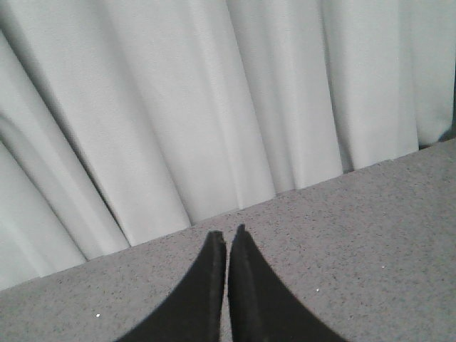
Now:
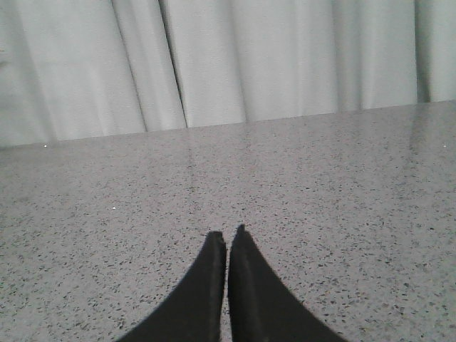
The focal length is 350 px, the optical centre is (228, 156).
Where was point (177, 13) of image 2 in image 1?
[96, 153]
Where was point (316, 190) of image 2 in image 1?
out of view
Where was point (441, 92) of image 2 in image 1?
[362, 157]
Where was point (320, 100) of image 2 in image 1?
[258, 192]
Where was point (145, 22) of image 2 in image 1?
[60, 169]
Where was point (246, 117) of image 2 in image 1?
[189, 220]
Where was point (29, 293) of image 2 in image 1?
out of view
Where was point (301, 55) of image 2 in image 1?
[234, 161]
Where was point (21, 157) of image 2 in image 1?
out of view
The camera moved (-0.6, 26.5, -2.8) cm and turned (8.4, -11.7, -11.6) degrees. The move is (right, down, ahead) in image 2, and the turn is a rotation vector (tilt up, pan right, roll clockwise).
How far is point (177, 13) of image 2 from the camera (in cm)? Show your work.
Match in image 1: (96, 153)
Lens distortion: small
Corrected for the turn = (96, 153) rotated by (-8.4, 11.7, 11.6) degrees = (170, 185)
Disparity in y = 185 - 13 = 172 px
Pixels from centre = 185 - 156 = 29 px
Depth = (focal length * move down - pixels from centre * move ahead) / disparity = (350 * 26.5 - 29 * (-2.8)) / 172 = (9275 - (-81.2)) / 172 = 9356.2 / 172 = 54.4 cm
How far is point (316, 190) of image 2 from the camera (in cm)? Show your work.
Match in image 1: out of view, so can't triangulate
Estimated depth: about 35.4 cm
